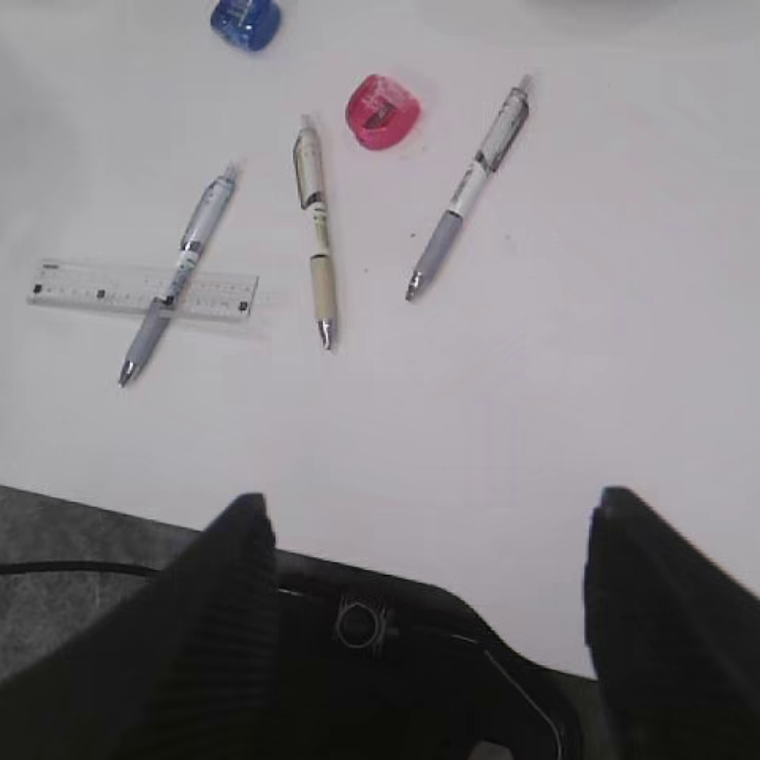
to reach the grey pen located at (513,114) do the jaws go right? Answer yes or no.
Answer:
yes
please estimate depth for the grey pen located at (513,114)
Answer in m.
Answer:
approx. 0.445 m
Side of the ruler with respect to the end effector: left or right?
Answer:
left
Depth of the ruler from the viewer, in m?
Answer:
approx. 0.473 m
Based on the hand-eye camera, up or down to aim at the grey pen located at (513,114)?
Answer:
up
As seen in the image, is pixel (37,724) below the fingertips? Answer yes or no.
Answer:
yes
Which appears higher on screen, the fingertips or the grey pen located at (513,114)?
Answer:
the grey pen located at (513,114)
